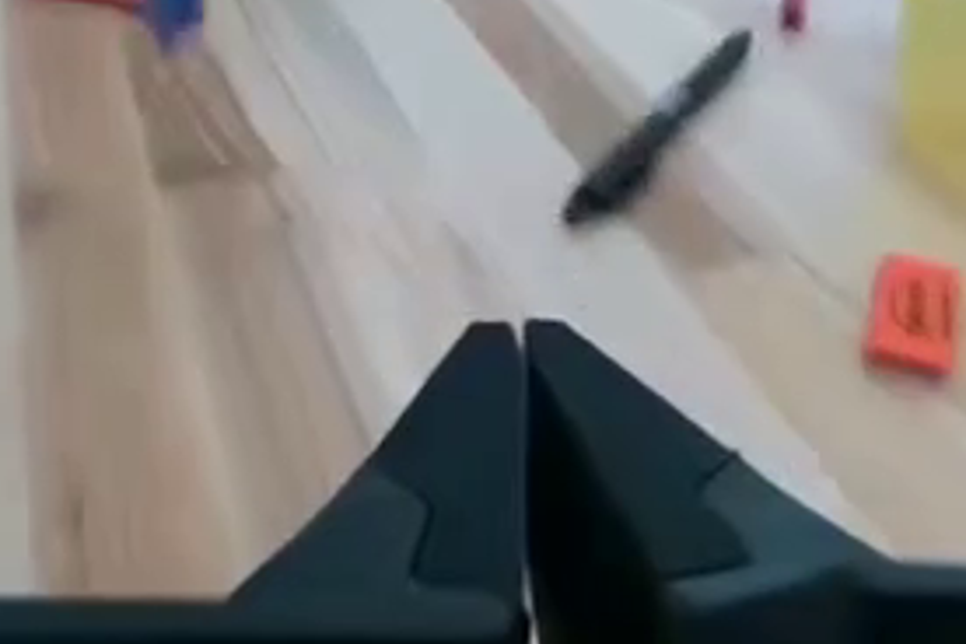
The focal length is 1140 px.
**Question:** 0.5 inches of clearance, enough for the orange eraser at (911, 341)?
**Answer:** no

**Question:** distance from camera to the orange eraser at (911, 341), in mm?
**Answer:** 292 millimetres

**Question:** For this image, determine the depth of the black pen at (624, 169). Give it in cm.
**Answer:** 35.7 centimetres

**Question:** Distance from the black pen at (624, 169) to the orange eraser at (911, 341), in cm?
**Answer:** 10.0 centimetres

